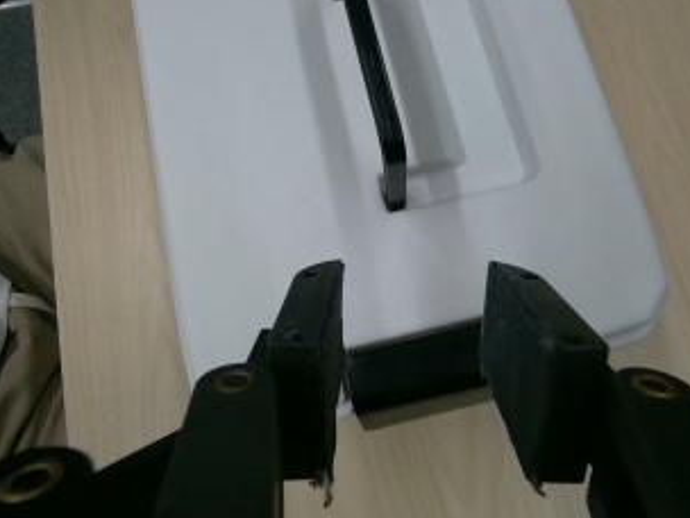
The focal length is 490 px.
**Work out how far the surface at [577, 385] is from the camera's viewpoint. Answer in inches. A rough figure will do.**
3

**How much distance separates the camera from the surface at [616, 67] in inches? A rough figure will do.**
13

**Which one is closer to the lens, the surface at [132, 78] or the surface at [323, 171], in this image?**
surface at [323, 171]

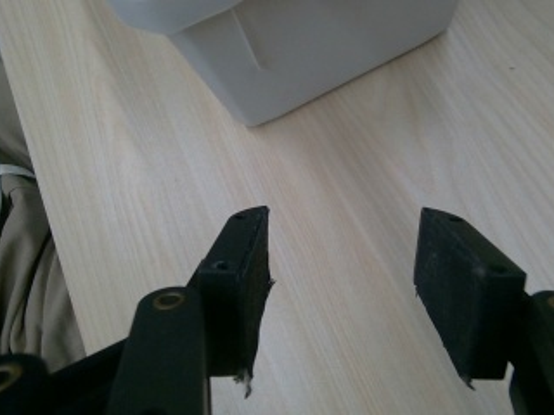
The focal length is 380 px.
**Work out how far the surface at [525, 144] is from the camera's viewpoint. Answer in inches. A rough figure will do.**
9

**How much distance separates the camera from the surface at [542, 134] in inches? A rough figure will do.**
9

**Which one is closer to the lens, the surface at [144, 76] or the surface at [534, 35], in this image?**
surface at [534, 35]

